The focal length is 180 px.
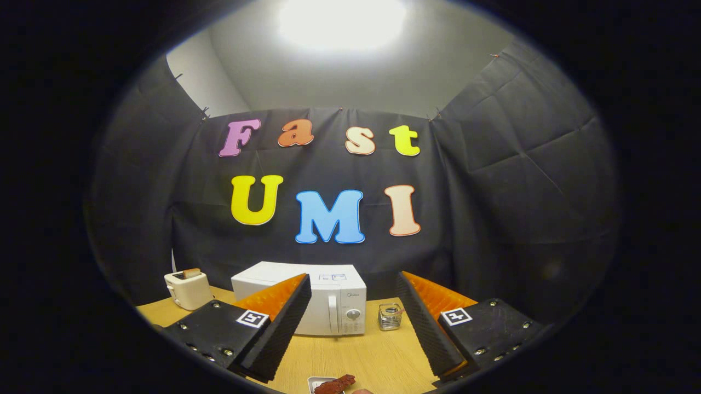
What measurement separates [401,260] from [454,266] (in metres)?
0.275

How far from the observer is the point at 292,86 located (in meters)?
1.797

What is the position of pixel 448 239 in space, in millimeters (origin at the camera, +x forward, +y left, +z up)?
(807, -474, -209)

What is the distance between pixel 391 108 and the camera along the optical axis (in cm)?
208.8

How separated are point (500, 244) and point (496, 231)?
0.213 ft

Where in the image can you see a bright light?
(343,21)

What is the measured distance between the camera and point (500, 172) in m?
0.545

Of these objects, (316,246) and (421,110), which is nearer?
(316,246)

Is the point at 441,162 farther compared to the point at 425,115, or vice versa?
the point at 425,115

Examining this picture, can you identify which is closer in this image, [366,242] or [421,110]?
[366,242]

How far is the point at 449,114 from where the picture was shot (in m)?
0.907

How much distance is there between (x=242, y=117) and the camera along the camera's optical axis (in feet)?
3.145

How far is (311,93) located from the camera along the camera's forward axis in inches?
76.39

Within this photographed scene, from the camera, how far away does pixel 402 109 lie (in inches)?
81.33

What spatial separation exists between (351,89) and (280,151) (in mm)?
1651

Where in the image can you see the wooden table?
(361, 355)

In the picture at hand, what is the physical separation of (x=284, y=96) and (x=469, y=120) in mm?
2397

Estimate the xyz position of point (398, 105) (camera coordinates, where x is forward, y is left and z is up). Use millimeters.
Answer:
(2029, -581, 1519)

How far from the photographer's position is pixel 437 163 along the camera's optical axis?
0.981m
